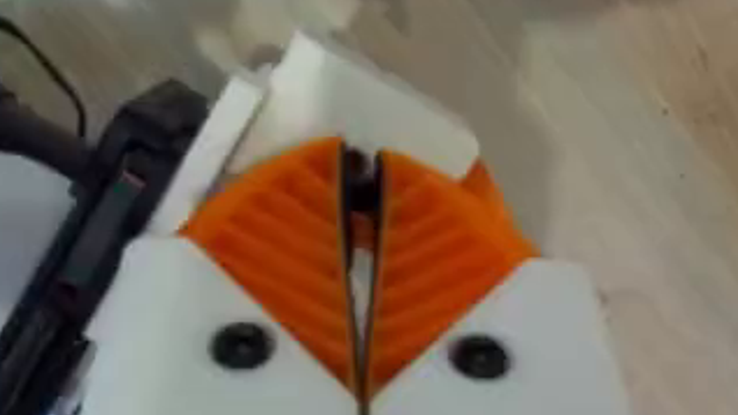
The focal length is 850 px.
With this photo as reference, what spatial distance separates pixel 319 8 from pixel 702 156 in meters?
0.182

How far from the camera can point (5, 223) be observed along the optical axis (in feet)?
0.560

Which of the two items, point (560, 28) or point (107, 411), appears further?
point (560, 28)

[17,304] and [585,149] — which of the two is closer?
[17,304]

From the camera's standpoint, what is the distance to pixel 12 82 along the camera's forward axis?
1.230 ft

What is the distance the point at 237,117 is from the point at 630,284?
0.266m

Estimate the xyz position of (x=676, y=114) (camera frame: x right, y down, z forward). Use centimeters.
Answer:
(13.6, -4.1, 37.6)

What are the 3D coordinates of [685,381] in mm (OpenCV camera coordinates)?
(148, 80, 412)

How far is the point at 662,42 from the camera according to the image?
0.367 m

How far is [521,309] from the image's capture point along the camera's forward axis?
140 mm

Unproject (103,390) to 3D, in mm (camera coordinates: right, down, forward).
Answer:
(-38, 26, 122)

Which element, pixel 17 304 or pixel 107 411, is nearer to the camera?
pixel 107 411

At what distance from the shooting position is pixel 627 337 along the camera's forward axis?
1.334 feet

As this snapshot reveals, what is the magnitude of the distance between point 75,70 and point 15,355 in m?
0.216

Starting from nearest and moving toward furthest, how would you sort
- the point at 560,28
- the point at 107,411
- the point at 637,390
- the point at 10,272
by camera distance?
the point at 107,411
the point at 10,272
the point at 560,28
the point at 637,390

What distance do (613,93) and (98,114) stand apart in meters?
0.231

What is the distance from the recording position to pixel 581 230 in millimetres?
392

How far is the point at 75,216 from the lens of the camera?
0.185 meters

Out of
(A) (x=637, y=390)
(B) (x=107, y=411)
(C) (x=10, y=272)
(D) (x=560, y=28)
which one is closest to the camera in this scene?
(B) (x=107, y=411)

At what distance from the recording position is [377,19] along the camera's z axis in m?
0.367

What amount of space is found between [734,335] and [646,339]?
0.040 m

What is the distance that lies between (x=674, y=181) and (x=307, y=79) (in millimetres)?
249

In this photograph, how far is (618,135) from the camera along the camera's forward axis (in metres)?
0.379
